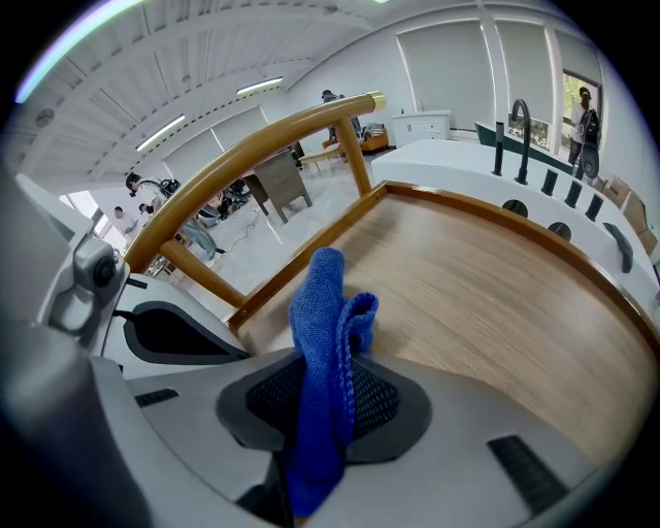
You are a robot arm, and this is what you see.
Prompt: How far away does the surface at <387, 274> sit from the point where this was shot (cm)?
Response: around 13.4 cm

Prompt: Give a pixel on a golden-brown rail, and its distance along the optical axis in cm.
Response: <249, 155>, 11.2 cm

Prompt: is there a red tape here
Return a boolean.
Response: false

